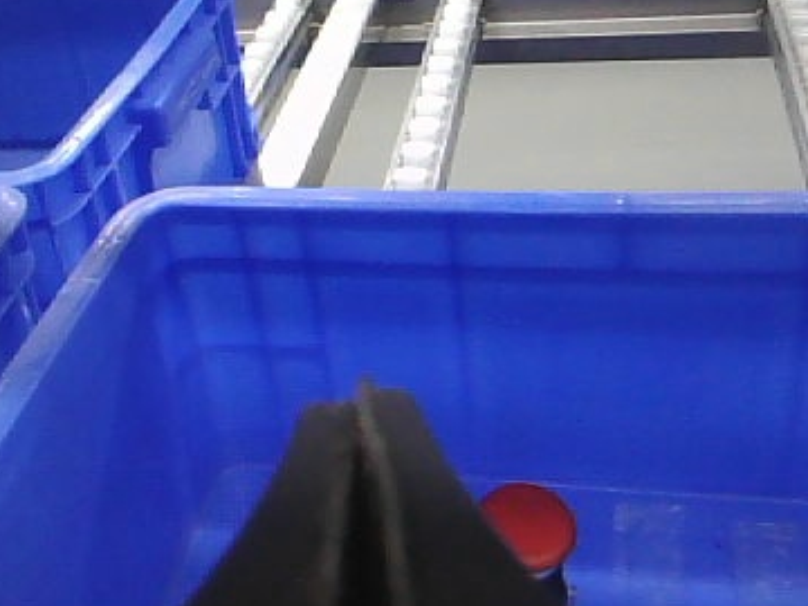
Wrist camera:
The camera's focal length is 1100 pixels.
<question>What tool-frame translation puts the tip on the red button located at (530,528)?</question>
<answer>Shift 69 millimetres right, 194 millimetres down and 239 millimetres forward.</answer>
<question>Tell me the along-axis distance from the gripper's tips to the blue box located at (568,239).</question>
<answer>I'd say 303 millimetres.</answer>
<question>From the jaws, how far left or right is the blue box located at (568,239)?</question>
<answer>It comes to 91 millimetres right.</answer>
